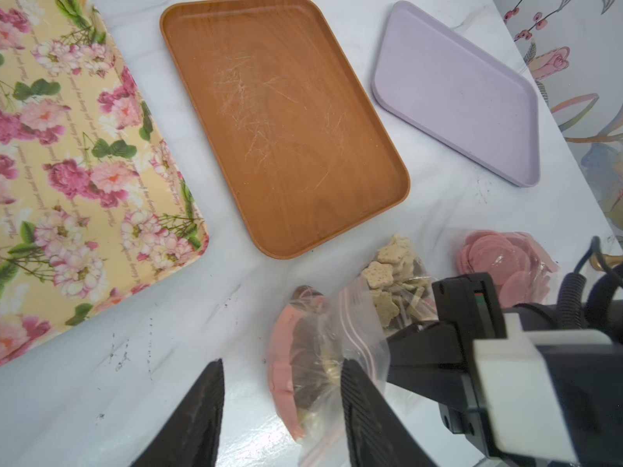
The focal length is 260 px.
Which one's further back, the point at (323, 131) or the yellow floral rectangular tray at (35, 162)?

point at (323, 131)

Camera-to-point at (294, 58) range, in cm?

33.6

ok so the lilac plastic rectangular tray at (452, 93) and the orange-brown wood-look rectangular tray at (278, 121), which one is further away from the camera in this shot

lilac plastic rectangular tray

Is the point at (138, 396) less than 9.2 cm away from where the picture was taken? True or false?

false

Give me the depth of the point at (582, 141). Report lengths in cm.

57.4

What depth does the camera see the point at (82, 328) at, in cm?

19.2

